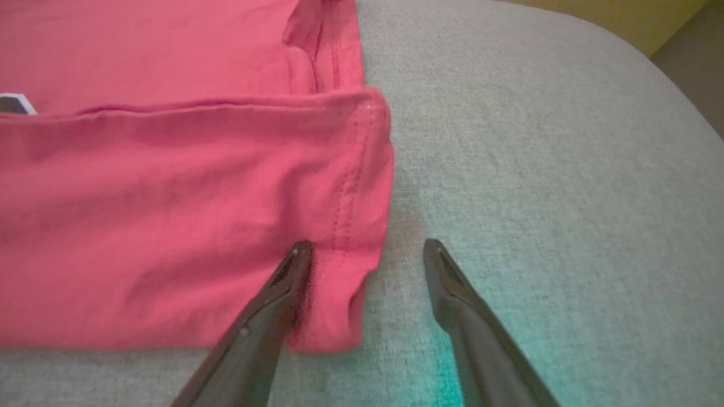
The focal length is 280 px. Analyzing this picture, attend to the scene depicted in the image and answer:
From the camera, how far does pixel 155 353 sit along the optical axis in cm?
8.2

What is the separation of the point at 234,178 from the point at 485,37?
7.58 inches

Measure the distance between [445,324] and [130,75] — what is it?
0.174m

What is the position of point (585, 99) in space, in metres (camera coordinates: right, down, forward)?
(0.136, -0.078, 0.165)

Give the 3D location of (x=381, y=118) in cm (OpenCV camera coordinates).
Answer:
(0.7, -3.7, 9.5)

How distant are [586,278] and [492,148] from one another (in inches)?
2.73

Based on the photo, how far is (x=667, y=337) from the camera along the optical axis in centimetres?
10.5

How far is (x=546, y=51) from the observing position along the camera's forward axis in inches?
7.42

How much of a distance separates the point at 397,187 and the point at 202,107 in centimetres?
7.8

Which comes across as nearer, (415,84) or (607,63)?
(415,84)

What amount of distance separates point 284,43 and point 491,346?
163 mm

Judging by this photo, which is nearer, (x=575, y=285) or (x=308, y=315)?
(x=308, y=315)

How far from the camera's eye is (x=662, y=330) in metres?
0.106

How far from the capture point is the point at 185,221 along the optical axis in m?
0.092

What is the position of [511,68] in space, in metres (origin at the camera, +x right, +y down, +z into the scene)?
(0.092, -0.098, 0.169)

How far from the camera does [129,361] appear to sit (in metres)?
0.080

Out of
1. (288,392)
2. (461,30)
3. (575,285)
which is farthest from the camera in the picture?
(461,30)

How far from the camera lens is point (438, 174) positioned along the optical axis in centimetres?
12.3

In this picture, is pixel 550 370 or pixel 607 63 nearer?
pixel 550 370

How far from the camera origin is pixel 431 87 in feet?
0.487

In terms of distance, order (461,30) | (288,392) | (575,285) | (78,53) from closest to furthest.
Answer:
(288,392) → (575,285) → (78,53) → (461,30)

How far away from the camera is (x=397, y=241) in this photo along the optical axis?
106 millimetres

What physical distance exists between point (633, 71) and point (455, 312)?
0.259m
